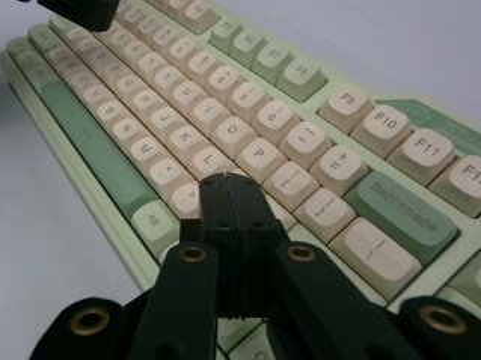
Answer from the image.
Does the Backspace key at pixel (401, 207) measure wider than 1.6 in across?
[A] Yes
[B] No
B

please estimate depth for the Backspace key at pixel (401, 207)
[A] 2.2 in
[B] 4.8 in
[C] 1.1 in
B

